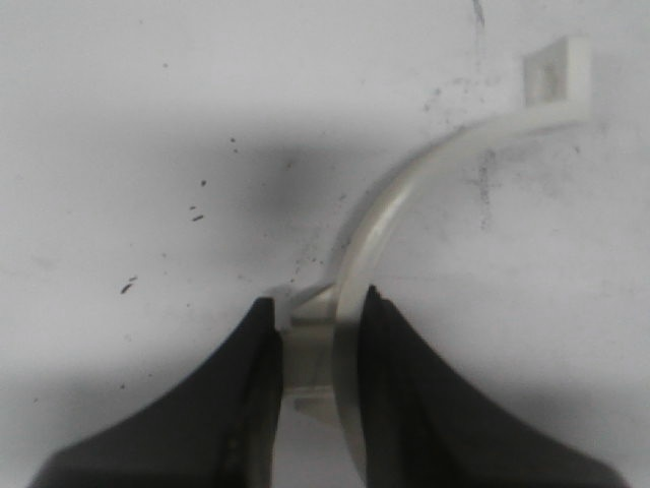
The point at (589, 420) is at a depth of 0.14 m.
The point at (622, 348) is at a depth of 0.14 m.
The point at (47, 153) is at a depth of 0.13 m.
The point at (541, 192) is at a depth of 0.14 m.
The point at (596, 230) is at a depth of 0.14 m.
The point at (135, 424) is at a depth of 0.07 m.
